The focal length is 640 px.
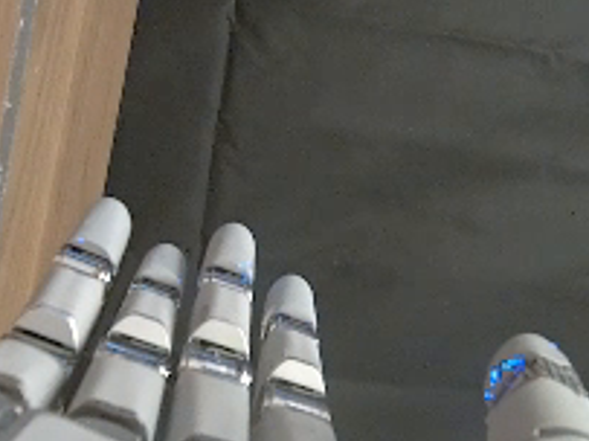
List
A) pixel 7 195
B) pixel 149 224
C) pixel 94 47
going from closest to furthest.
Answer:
pixel 7 195 < pixel 94 47 < pixel 149 224

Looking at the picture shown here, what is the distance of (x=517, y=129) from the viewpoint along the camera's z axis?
0.599 m

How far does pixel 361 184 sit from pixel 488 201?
0.120 meters

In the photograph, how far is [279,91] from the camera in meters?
0.567

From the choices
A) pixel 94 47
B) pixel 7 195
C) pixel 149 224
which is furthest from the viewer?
pixel 149 224

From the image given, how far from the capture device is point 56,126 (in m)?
0.364

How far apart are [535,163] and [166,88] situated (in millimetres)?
334

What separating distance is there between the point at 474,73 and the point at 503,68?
27 millimetres

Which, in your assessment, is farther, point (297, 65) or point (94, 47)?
point (297, 65)

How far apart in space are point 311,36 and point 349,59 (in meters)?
0.037

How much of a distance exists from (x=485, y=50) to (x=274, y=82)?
18.9 centimetres

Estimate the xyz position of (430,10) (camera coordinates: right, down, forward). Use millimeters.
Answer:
(117, -164, 583)

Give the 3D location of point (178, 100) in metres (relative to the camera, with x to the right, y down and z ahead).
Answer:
(-0.098, -0.091, 0.555)

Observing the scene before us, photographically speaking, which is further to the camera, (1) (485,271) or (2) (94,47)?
(1) (485,271)

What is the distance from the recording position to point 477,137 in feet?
1.947

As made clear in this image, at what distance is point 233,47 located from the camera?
560mm

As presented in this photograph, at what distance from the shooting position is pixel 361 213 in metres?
0.581

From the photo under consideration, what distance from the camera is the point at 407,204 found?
58.7 centimetres

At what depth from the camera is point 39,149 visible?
0.335m

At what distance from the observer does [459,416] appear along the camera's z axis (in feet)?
1.971

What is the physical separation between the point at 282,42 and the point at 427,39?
127 mm

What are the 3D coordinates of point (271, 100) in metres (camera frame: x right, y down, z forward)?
(-0.020, -0.092, 0.566)
